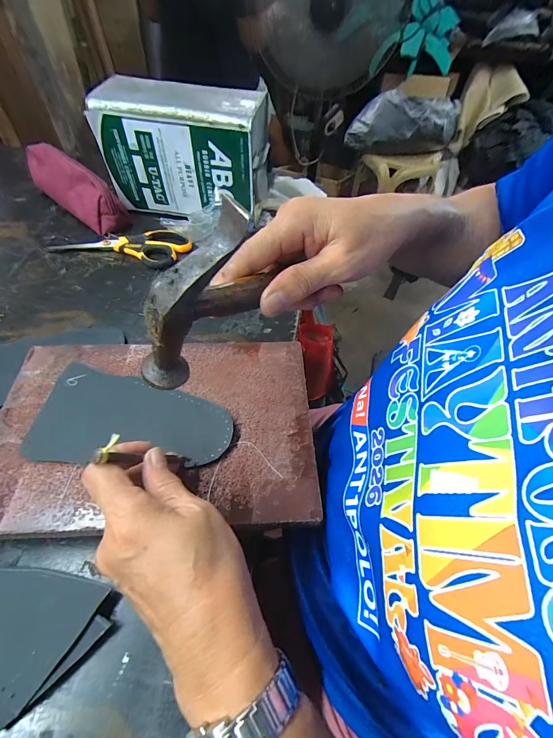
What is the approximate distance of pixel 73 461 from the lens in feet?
0.90

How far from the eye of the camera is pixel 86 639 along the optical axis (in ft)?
0.76

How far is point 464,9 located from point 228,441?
6.039 feet

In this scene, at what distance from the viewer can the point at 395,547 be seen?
171 mm

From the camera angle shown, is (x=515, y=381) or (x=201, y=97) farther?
(x=201, y=97)

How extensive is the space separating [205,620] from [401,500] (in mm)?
114

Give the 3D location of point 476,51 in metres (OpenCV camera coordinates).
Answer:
(0.763, -1.210, 1.291)

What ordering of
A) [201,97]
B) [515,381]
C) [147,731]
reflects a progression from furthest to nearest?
[201,97] > [147,731] > [515,381]

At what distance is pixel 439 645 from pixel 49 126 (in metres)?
2.26

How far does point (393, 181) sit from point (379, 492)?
59.86 inches

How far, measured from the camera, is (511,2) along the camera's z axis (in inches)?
48.04

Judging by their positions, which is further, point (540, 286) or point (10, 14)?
point (10, 14)

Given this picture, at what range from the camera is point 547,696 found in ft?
0.34

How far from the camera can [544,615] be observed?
11.3 cm

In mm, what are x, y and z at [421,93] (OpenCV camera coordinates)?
(567, -1076, 1323)

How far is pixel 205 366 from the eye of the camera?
13.34 inches

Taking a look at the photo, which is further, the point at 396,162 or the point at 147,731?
the point at 396,162

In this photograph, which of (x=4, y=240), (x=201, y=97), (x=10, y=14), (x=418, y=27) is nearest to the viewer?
(x=201, y=97)

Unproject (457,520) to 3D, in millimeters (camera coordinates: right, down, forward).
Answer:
(78, 65, 145)

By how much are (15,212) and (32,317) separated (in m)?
0.28

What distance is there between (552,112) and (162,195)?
160.9 cm

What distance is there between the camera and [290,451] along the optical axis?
0.29 metres

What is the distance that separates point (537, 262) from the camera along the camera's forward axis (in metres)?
0.17
